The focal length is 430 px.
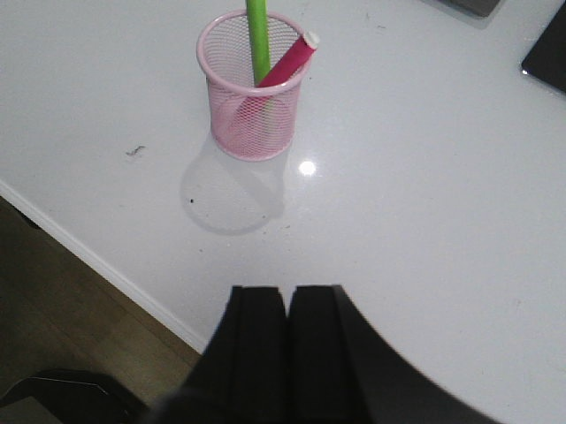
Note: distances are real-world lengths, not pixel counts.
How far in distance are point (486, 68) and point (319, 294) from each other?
1.533ft

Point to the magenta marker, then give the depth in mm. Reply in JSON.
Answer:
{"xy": [288, 63], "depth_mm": 334}

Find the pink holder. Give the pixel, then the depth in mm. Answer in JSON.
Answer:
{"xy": [254, 89], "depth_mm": 322}

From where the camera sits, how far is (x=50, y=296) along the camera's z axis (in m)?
1.112

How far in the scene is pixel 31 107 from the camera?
420mm

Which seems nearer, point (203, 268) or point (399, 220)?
point (203, 268)

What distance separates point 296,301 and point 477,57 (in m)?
0.480

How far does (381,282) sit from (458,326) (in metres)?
0.068

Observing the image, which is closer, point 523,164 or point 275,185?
point 275,185

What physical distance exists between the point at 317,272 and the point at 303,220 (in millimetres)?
49

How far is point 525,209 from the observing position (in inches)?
15.95

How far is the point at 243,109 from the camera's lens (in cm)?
34.4

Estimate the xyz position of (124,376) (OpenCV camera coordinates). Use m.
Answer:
(-0.368, 0.414, 1.038)

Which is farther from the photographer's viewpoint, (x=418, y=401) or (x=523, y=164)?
(x=523, y=164)

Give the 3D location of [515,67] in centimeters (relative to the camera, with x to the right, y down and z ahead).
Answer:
(26.2, -15.0, 49.0)

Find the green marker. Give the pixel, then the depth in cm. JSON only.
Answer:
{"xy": [257, 40], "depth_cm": 35.4}

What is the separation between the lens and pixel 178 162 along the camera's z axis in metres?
0.403

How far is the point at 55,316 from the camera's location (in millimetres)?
1090

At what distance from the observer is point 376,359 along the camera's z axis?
8.4 cm

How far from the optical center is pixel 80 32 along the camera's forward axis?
46.9cm
